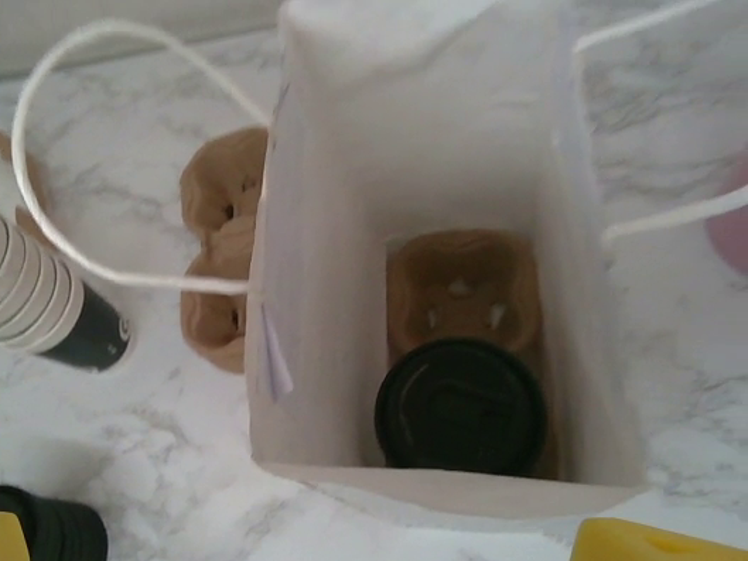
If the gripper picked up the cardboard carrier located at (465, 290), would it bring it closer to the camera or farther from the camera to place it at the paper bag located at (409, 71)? closer
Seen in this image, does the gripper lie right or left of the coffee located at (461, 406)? left
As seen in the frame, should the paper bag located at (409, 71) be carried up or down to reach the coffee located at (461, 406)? down
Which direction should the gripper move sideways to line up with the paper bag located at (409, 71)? right
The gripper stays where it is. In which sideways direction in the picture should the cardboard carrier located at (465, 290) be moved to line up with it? left
